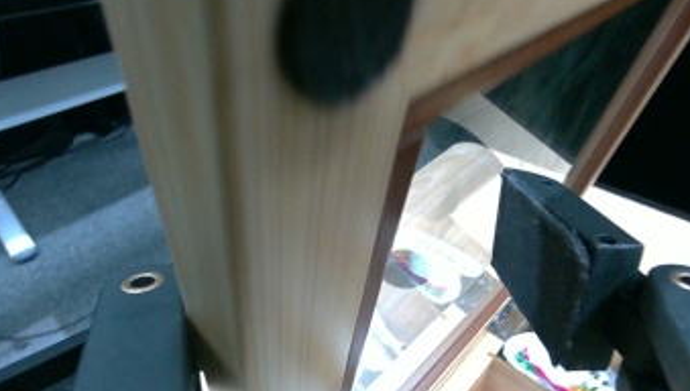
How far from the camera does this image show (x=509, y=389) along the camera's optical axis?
0.241 metres

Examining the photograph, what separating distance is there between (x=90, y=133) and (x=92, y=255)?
800 millimetres

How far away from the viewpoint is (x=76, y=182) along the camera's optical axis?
1.686 m

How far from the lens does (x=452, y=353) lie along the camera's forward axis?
0.791ft

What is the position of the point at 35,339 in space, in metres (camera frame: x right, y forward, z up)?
(-0.788, 1.127, -0.367)

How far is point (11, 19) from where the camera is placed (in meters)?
1.499

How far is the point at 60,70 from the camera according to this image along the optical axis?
162.1cm

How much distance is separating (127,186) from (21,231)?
0.359 meters

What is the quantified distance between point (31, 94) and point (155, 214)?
0.602 metres

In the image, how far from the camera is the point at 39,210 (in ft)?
5.095

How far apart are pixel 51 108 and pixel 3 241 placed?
1.647ft

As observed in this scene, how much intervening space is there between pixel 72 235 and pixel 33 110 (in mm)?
479

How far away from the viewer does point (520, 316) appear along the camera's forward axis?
0.904 ft

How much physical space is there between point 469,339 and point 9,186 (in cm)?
194.4

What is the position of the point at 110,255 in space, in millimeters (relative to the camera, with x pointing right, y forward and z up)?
(-720, 1370, -186)

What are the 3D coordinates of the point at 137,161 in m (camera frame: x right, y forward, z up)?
(-0.828, 1.793, 0.133)

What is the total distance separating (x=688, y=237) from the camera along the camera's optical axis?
43.3 cm

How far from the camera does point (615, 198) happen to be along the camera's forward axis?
48.7 cm
